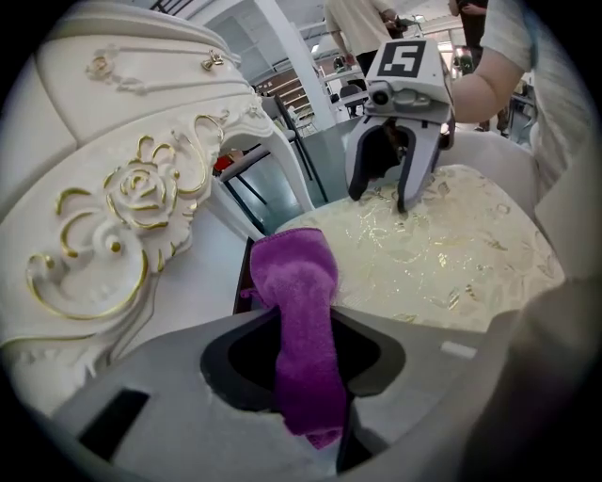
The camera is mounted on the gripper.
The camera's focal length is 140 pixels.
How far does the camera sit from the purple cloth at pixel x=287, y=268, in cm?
approximately 11 centimetres
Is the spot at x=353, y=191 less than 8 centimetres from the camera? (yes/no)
no
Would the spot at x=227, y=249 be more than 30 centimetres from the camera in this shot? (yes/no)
yes
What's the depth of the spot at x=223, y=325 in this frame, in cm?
approximately 7 centimetres
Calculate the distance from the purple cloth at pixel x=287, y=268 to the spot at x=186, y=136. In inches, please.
approximately 5 inches
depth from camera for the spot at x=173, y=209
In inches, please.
approximately 3 inches
